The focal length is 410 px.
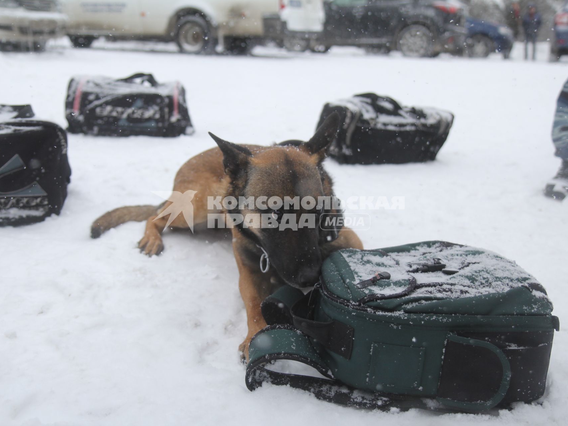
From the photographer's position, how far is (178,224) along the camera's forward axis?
10.8ft

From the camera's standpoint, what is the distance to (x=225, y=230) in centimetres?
339

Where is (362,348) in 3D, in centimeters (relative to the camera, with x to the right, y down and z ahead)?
(31, 54, 164)

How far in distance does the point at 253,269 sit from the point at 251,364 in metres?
0.83

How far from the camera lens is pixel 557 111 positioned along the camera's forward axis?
4.12 meters

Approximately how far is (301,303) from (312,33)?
10.4m

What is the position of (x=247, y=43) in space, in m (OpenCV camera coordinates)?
(-1.02, -4.69, 11.23)

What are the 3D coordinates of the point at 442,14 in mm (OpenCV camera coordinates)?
(4297, -5360, 11078)

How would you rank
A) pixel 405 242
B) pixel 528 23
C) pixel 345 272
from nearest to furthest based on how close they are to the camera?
pixel 345 272 < pixel 405 242 < pixel 528 23

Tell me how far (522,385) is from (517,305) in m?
0.32

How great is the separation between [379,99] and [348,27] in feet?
26.0

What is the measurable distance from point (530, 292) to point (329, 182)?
4.30ft

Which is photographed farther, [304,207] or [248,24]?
[248,24]

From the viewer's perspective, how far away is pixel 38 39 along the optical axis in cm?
923

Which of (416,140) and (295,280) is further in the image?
(416,140)

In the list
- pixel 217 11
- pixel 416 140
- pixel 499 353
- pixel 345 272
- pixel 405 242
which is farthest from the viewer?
pixel 217 11

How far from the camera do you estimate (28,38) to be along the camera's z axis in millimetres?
8831

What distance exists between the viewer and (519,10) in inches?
834

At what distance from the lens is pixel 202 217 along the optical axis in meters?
3.21

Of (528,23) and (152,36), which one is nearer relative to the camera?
(152,36)

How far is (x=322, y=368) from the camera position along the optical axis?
5.71ft

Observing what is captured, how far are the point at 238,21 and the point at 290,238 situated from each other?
919 centimetres

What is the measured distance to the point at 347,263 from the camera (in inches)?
79.0
